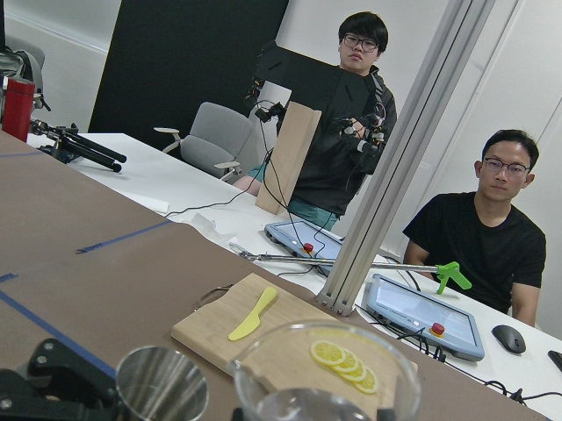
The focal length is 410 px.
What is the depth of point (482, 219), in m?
1.544
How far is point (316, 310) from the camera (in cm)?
72.1
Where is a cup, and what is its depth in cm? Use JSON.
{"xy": [161, 385], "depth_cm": 22.0}
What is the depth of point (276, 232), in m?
1.241
